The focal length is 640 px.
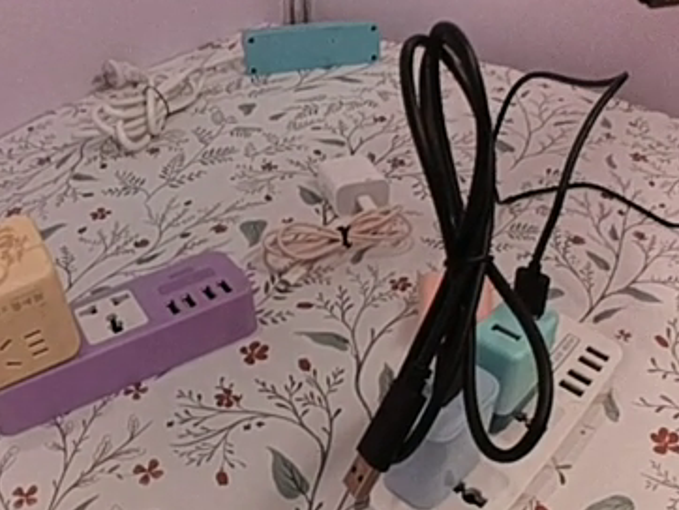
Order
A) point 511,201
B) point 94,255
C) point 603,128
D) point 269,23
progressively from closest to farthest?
point 94,255 < point 511,201 < point 603,128 < point 269,23

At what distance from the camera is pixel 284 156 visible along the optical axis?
1.763 ft

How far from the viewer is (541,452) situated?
0.26 meters

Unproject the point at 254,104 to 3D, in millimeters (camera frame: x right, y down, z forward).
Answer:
(-85, -154, 635)

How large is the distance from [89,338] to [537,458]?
0.23 metres

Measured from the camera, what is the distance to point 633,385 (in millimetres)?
328

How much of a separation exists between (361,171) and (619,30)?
45.4 centimetres

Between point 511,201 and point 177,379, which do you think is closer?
point 177,379

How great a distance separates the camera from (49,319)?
0.897 feet

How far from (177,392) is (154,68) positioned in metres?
0.54

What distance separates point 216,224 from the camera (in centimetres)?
45.3

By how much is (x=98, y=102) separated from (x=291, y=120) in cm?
23.3

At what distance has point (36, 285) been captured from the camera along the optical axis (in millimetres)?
259

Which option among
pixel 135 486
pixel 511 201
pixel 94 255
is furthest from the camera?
pixel 511 201

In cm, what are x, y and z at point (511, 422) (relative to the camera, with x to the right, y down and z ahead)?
(7.7, 7.3, 26.9)

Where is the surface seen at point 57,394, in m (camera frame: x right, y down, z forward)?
(-0.143, 0.070, 0.298)

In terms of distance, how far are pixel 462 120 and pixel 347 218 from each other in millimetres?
210

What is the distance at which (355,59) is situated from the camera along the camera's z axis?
73.2 cm

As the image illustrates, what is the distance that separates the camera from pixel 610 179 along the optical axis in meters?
0.52

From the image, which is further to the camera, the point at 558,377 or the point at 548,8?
the point at 548,8

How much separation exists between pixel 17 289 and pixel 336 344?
0.573 ft

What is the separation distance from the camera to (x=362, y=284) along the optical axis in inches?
15.68

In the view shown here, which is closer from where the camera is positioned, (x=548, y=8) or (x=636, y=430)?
(x=636, y=430)
